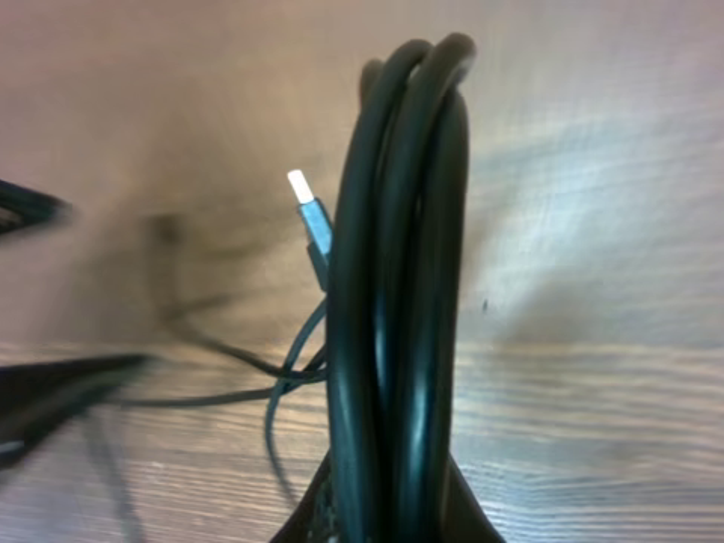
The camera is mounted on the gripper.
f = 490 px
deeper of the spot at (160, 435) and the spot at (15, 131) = the spot at (15, 131)
